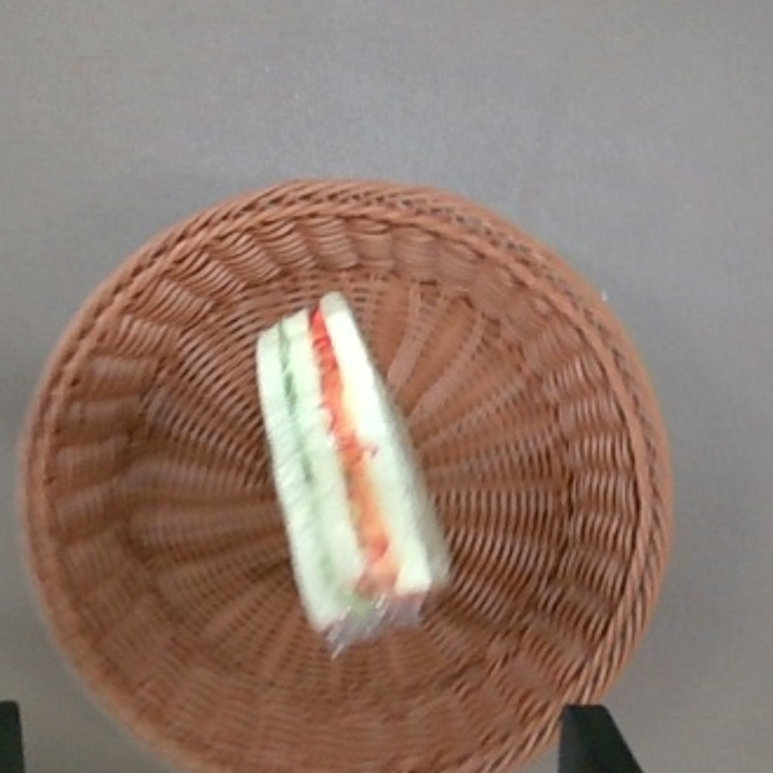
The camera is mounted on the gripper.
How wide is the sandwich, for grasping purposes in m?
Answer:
Approx. 0.057 m
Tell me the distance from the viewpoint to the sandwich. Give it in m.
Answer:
Approx. 0.358 m
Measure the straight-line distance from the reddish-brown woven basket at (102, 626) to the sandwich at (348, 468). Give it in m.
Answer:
Approx. 0.160 m
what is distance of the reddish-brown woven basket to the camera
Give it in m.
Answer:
Approx. 0.432 m
